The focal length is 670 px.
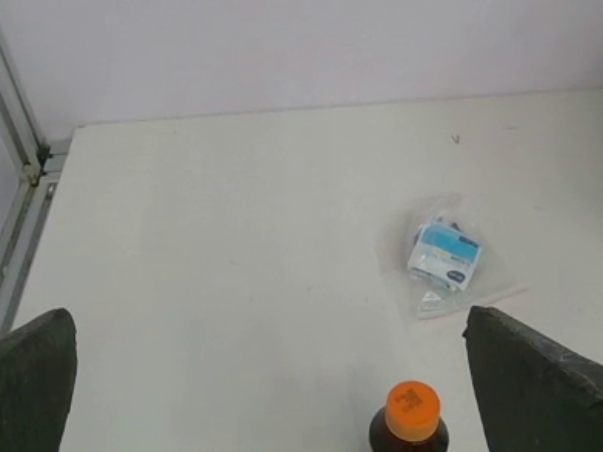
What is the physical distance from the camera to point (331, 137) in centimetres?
67.1

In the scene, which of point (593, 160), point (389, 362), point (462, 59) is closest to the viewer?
point (389, 362)

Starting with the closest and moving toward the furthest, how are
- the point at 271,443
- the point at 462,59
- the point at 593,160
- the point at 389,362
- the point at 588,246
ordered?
the point at 271,443 → the point at 389,362 → the point at 588,246 → the point at 593,160 → the point at 462,59

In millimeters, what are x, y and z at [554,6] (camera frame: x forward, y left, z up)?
(646, -241, 209)

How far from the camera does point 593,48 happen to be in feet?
2.227

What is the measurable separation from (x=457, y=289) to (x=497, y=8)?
0.293m

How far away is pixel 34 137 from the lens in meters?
0.702

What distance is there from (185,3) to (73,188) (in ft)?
0.671

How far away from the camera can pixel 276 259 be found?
0.557m

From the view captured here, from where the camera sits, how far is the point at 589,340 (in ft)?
1.590

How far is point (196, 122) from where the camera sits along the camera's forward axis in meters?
0.701

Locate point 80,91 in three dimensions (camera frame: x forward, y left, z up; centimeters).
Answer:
(67.9, 22.7, 13.8)

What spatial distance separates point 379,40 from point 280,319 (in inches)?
12.11

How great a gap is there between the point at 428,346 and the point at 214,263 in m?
0.189

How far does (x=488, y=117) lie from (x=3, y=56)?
485 millimetres

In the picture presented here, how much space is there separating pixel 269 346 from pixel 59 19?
0.375 metres

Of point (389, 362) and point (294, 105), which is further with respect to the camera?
point (294, 105)

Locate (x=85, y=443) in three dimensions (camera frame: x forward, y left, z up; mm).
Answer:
(443, 148, -149)

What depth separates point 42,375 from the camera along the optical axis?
0.124 metres

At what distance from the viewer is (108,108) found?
27.33 inches

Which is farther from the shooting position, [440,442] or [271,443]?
[271,443]

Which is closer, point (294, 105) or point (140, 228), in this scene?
point (140, 228)

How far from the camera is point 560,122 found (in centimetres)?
67.3
